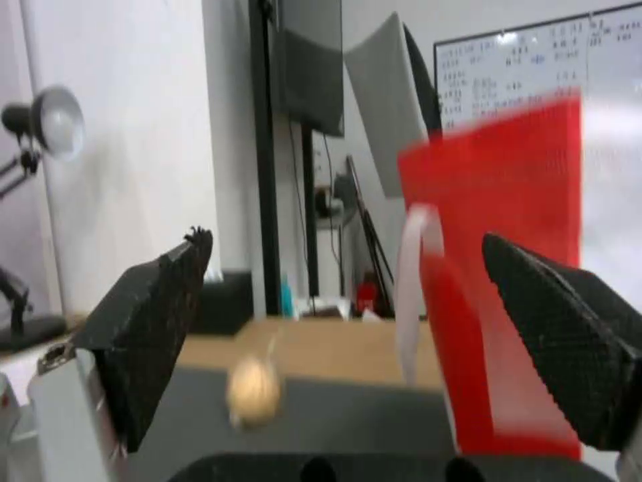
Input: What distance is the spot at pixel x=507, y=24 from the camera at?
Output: The spot at pixel x=507, y=24 sits about 95.4 inches away.
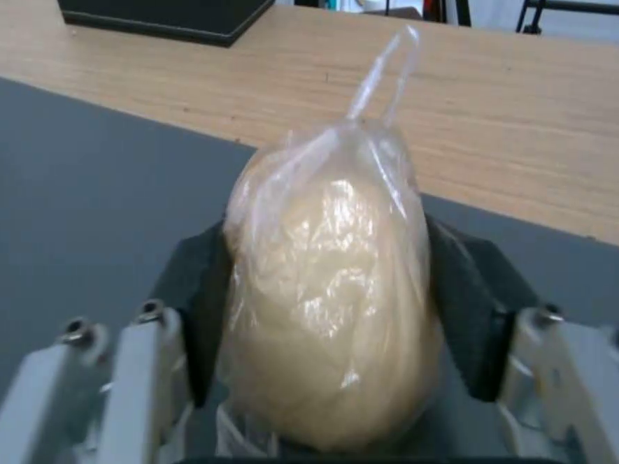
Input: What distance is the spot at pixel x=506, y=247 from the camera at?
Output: The spot at pixel x=506, y=247 sits about 6.2 inches away.
